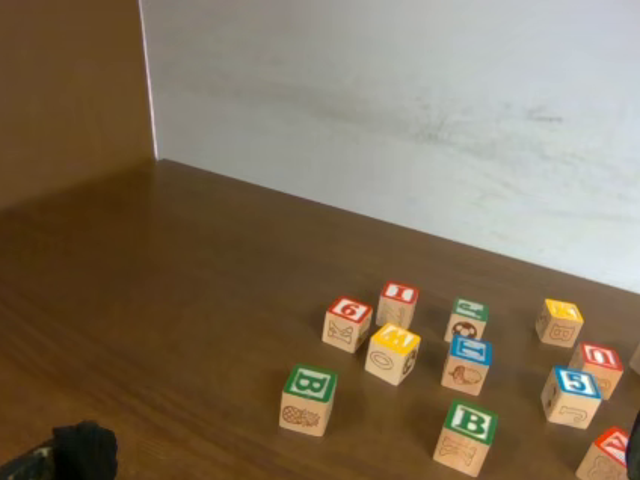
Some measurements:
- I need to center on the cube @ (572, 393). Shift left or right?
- right
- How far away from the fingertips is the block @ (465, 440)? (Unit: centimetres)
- about 23.2 cm
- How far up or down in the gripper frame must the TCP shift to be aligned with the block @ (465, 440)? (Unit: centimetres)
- down 15.5 cm
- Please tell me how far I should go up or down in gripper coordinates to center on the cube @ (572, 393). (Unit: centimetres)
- down 16.3 cm
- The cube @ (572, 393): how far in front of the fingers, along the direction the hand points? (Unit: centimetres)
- about 21.1 cm
